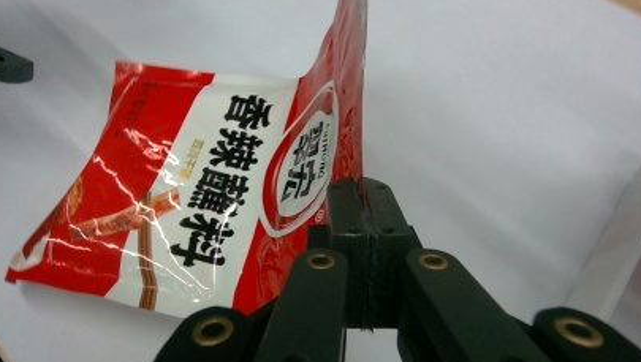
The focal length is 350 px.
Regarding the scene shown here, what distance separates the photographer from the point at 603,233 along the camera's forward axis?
199 millimetres

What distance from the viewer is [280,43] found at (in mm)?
264

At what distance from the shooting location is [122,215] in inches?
6.91

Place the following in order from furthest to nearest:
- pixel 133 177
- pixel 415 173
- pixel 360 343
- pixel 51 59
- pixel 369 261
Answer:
pixel 51 59, pixel 415 173, pixel 133 177, pixel 360 343, pixel 369 261

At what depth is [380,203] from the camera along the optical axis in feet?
0.315

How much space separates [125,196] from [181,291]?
0.058m

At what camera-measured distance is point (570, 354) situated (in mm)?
50

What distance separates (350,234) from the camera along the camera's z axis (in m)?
0.081

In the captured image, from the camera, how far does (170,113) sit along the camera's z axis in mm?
208

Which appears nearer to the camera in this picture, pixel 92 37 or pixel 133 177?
pixel 133 177

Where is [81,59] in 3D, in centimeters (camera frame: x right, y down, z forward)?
(-17.1, -8.8, 24.8)

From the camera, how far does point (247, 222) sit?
0.187 m

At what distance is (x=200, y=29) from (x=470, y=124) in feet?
0.705

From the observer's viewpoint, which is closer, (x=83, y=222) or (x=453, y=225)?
(x=83, y=222)

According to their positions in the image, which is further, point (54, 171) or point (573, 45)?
point (573, 45)

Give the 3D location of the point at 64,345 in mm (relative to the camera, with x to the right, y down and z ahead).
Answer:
(-119, 76, 160)

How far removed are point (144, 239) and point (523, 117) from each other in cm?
25.1

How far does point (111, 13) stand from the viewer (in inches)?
10.75

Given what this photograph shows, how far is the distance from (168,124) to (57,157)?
0.072 metres

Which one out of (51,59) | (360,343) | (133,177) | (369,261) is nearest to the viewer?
(369,261)

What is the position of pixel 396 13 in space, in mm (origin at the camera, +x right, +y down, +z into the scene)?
(64, -141, 287)

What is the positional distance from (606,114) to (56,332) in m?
0.361

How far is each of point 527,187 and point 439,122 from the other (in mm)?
69
